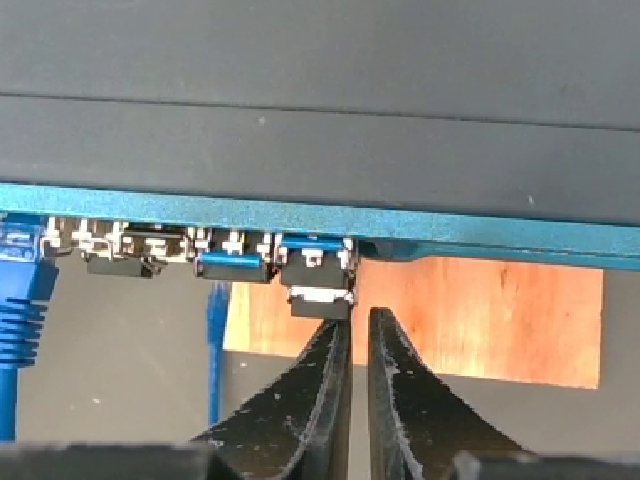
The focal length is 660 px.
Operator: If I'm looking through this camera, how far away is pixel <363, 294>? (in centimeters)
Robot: 39.6
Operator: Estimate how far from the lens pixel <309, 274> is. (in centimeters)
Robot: 11.9
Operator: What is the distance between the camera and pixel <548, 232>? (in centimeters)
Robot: 10.3
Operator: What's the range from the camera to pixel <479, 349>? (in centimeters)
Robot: 38.2
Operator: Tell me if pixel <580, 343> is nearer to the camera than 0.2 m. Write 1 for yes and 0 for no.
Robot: 0
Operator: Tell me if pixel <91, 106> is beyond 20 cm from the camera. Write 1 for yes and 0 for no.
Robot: 0
